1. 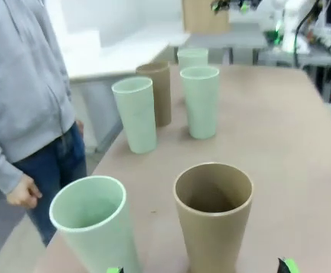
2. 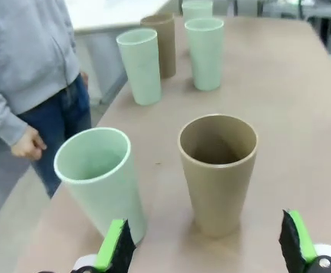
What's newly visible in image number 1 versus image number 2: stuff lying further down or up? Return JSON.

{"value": "up"}

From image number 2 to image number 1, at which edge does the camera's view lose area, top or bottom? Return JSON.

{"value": "bottom"}

